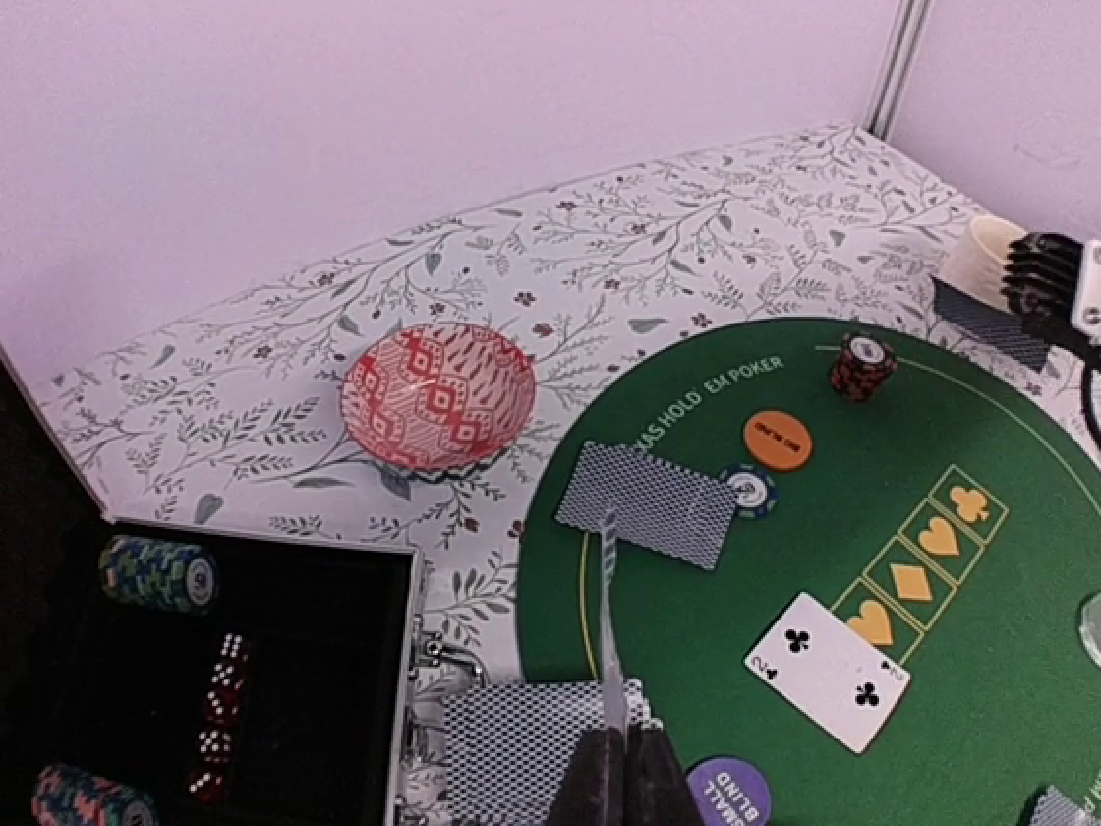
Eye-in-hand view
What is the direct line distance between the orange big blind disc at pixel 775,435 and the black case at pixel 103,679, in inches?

17.7 in

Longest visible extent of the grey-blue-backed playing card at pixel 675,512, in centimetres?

10.0 cm

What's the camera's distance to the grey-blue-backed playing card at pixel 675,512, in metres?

0.407 m

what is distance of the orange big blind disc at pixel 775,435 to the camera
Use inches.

17.8 in

